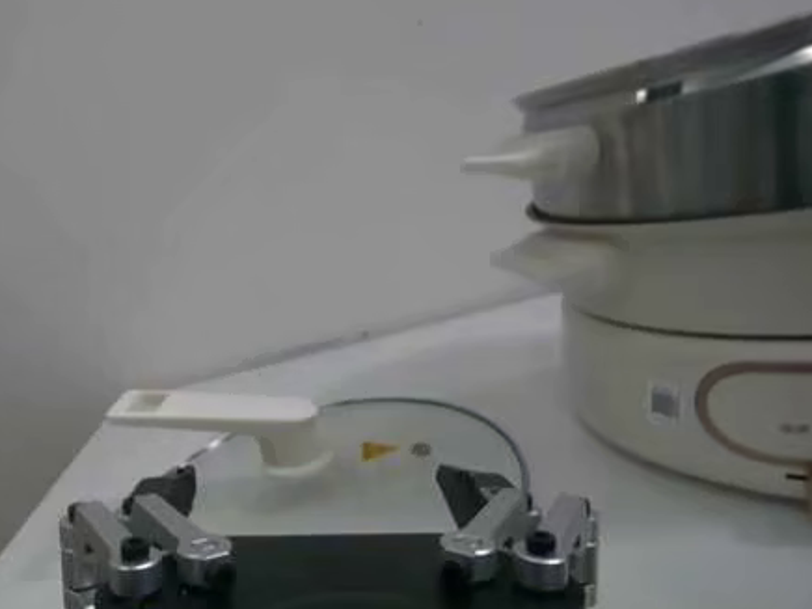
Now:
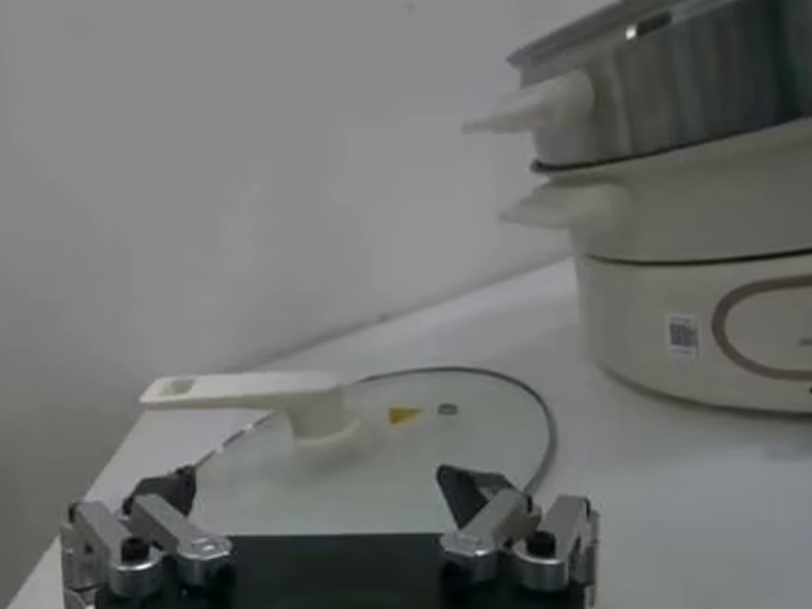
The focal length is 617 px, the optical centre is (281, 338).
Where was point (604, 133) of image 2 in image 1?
[605, 192]
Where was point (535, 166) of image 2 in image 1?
[531, 211]
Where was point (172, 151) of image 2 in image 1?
[163, 149]
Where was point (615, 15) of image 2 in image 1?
[627, 76]
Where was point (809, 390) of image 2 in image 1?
[785, 475]
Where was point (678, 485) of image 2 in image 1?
[647, 558]
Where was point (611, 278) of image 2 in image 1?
[598, 336]
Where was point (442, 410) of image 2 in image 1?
[415, 450]
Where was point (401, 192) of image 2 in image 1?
[392, 213]
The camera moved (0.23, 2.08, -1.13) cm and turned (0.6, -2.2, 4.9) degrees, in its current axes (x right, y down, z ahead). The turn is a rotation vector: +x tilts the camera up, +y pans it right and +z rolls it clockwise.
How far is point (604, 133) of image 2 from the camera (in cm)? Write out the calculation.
In image 1: (605, 192)
Lens distortion: small
Without the rotation = (605, 192) rotated by (-0.6, 2.2, -4.9) degrees = (621, 167)
Parallax in y = 167 - 133 = 34 px
Pixels from centre = 167 - 338 = -171 px
Depth = (focal length · move down - pixels from centre · move ahead) / parallax = (617 · 2.08 - (-171) · (-1.13)) / 34 = (1283.36 - 193.23) / 34 = 1090.13 / 34 = 32.1 cm
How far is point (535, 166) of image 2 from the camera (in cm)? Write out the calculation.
In image 1: (531, 211)
Lens distortion: small
Without the rotation = (531, 211) rotated by (-0.6, 2.2, -4.9) degrees = (547, 194)
Parallax in y = 194 - 166 = 28 px
Pixels from centre = 194 - 338 = -144 px
Depth = (focal length · move down - pixels from centre · move ahead) / parallax = (617 · 2.08 - (-144) · (-1.13)) / 28 = (1283.36 - 162.72) / 28 = 1120.64 / 28 = 40.0 cm
